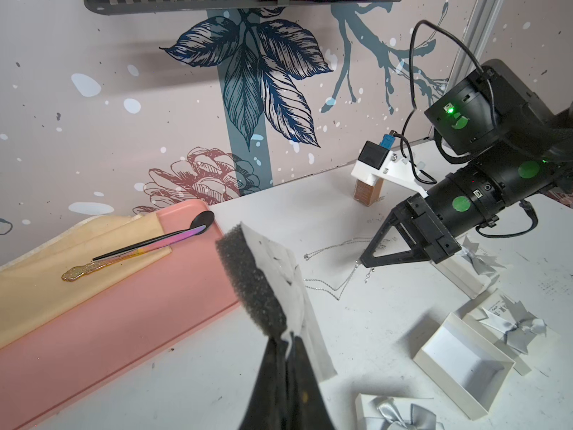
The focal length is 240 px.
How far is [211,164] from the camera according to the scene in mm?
509

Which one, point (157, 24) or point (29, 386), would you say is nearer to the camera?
point (29, 386)

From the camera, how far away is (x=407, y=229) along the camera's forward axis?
27.6 centimetres

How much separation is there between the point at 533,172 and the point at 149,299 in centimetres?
47.7

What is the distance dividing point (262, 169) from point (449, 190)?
397mm

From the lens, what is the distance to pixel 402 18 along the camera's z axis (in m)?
0.528

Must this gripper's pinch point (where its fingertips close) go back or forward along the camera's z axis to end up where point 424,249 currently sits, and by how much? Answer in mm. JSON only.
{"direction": "forward", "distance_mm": 164}

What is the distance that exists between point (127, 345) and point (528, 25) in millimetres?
948

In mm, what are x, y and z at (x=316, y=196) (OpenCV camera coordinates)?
(66, -40, 541)

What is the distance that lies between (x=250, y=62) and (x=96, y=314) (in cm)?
45.8

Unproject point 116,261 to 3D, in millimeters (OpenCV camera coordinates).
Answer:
(-284, 73, 400)

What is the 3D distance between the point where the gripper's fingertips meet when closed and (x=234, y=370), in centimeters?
24.5

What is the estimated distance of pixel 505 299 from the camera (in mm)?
338

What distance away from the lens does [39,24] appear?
0.301m

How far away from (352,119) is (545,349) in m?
0.519

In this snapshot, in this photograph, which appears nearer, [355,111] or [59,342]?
[59,342]

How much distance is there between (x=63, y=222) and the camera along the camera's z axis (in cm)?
43.4

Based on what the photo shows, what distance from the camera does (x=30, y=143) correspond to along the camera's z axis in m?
0.358

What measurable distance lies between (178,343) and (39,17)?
431 millimetres

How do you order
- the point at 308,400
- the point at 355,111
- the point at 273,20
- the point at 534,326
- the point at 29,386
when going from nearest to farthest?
1. the point at 308,400
2. the point at 29,386
3. the point at 534,326
4. the point at 273,20
5. the point at 355,111

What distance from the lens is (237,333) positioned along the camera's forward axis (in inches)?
12.89

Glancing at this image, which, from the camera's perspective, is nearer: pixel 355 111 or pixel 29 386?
pixel 29 386

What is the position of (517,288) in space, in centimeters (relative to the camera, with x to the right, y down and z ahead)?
(35.1, 10.5, 37.4)

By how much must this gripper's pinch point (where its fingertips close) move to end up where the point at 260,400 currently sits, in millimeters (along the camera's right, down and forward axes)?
(-6, -3, -31)

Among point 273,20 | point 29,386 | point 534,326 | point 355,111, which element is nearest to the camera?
point 29,386

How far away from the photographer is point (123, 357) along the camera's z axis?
0.996 feet

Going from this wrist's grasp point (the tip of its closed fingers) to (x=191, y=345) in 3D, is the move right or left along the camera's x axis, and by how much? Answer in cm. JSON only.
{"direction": "left", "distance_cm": 12.3}
